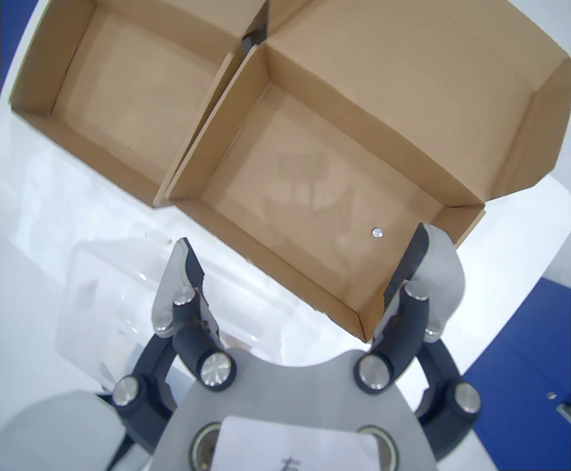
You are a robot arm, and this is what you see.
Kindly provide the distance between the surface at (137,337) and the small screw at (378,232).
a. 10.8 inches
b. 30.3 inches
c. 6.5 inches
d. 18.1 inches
d. 18.1 inches

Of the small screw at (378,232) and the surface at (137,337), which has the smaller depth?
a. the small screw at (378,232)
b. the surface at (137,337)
a. the small screw at (378,232)

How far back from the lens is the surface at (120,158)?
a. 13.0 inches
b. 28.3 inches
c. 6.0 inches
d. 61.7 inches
a. 13.0 inches

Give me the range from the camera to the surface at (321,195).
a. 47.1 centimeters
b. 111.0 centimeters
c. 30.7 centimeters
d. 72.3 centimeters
c. 30.7 centimeters

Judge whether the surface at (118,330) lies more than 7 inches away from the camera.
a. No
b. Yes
b. Yes

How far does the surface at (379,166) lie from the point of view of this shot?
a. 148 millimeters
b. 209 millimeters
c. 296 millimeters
c. 296 millimeters

